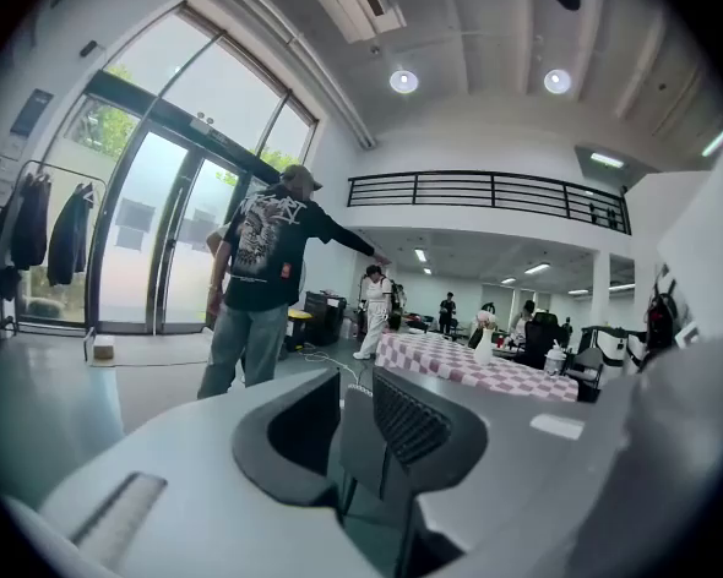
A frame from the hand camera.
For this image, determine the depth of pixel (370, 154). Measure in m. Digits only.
3.438
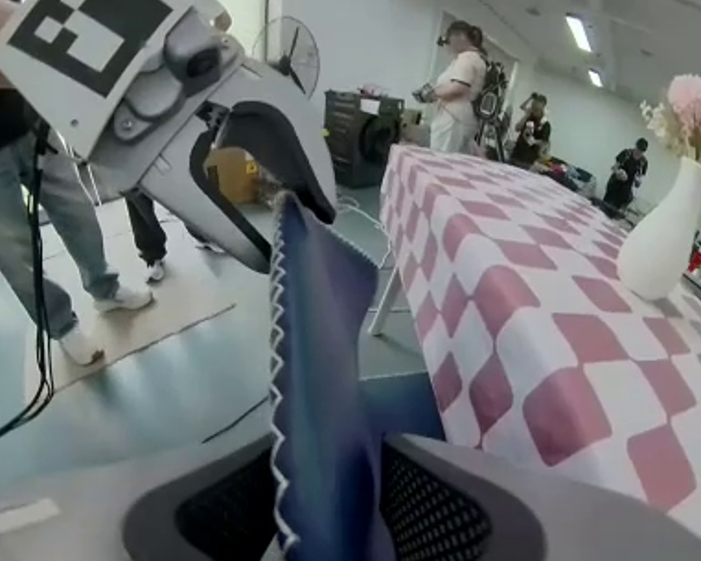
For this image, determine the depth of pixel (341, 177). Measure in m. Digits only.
2.482
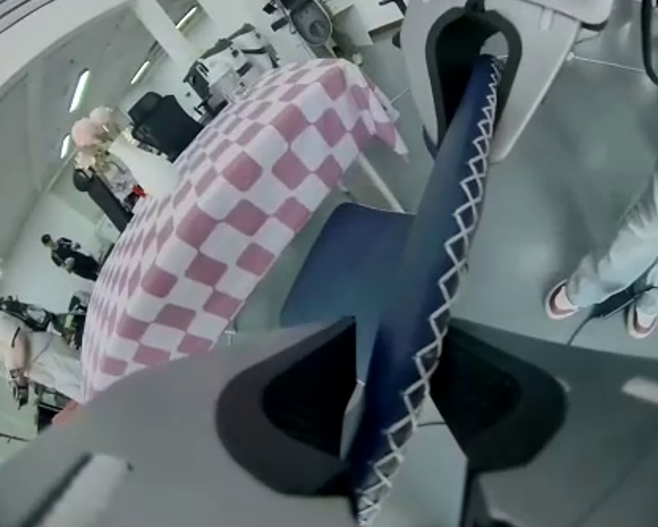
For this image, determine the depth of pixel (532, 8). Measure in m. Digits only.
0.041
